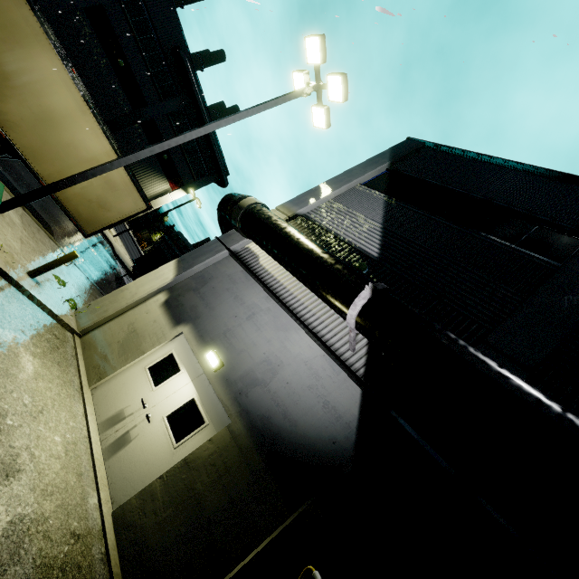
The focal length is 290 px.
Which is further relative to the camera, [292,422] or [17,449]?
[292,422]

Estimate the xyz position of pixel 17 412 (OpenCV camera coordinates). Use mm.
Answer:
(-4339, 1971, 4621)

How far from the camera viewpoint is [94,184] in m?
10.7

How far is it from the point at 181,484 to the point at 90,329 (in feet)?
17.9

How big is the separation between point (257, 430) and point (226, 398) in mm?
1013

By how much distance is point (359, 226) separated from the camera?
382 inches

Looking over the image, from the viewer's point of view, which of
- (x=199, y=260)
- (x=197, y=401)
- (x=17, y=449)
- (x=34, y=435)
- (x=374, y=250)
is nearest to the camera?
(x=17, y=449)

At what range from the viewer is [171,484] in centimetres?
532

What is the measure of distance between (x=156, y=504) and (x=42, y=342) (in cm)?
436

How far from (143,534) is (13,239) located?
8.00 m

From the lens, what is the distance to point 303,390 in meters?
6.12

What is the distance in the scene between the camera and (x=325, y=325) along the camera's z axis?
23.6ft

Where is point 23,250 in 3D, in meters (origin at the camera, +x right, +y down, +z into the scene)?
(-7.40, -1.10, 8.07)

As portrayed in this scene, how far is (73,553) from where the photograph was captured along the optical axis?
160 inches

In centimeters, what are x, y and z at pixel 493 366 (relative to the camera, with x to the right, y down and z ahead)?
(300, 114, 426)

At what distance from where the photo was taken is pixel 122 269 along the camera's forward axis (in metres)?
25.6

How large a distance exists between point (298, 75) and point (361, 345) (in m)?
8.90

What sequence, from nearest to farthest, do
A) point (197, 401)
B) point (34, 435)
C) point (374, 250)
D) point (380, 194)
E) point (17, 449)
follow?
point (17, 449)
point (34, 435)
point (197, 401)
point (374, 250)
point (380, 194)

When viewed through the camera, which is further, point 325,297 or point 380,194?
point 380,194

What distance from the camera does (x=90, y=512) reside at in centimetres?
480

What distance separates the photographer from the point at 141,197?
11883 millimetres

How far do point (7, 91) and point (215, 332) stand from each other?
30.5 ft

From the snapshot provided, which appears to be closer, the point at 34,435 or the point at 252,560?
the point at 252,560
